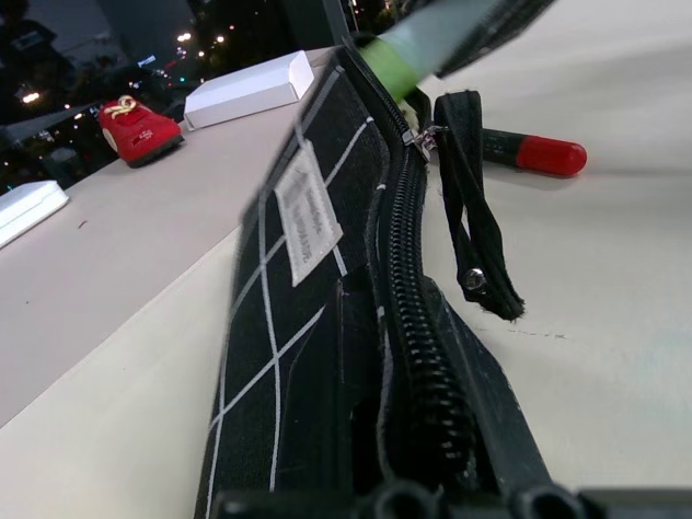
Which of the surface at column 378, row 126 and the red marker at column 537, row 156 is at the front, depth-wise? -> surface at column 378, row 126
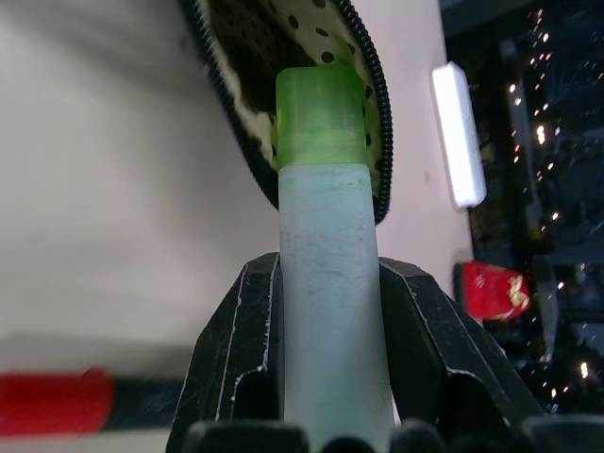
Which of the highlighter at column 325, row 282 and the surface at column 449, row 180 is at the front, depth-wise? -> highlighter at column 325, row 282
